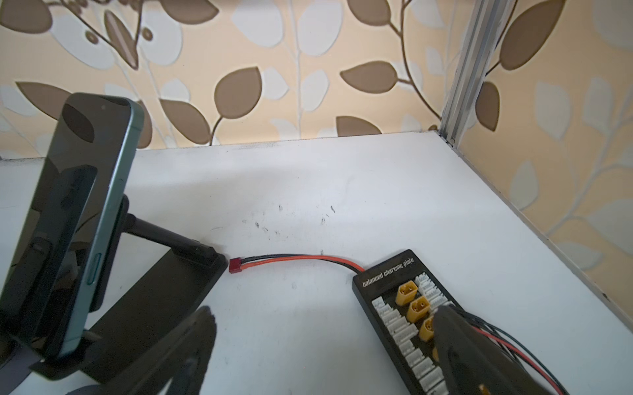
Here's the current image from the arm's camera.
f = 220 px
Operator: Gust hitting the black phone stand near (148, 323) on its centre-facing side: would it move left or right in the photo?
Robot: left
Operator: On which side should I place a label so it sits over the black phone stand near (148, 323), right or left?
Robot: left
